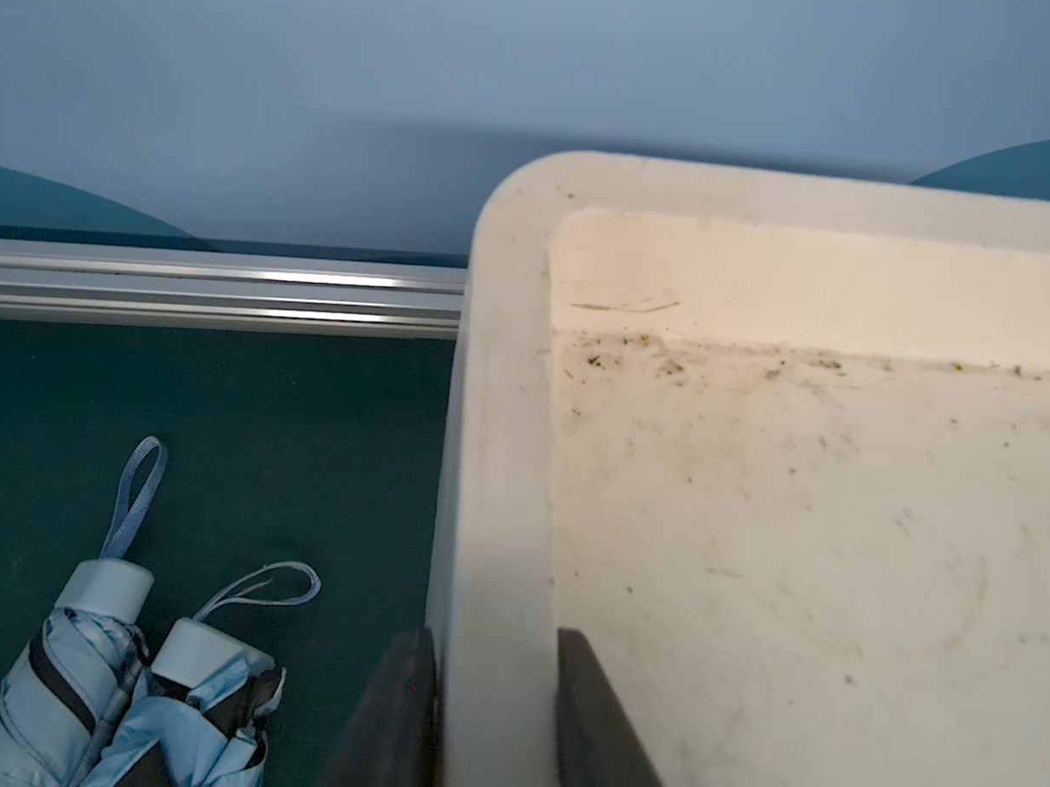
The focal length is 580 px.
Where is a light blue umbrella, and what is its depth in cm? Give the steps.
Pixel: (192, 738)
Opposite edges: (157, 655), (267, 715)
Apparent size = √((267 - 157)² + (715 - 655)²) = 125 px
True size ≈ 5.6 cm
Depth = focal length × true size / apparent size = 580 × 5.6 / 125 = 26.0 cm
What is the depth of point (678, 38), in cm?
26.7
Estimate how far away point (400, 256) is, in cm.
38.2
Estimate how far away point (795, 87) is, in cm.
28.8
